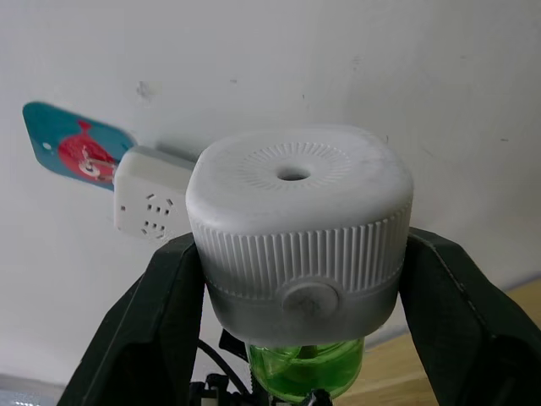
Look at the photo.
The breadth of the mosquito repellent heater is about 4.9 cm.
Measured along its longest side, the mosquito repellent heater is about 8.1 cm.
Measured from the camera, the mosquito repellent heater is 6.9 cm away.
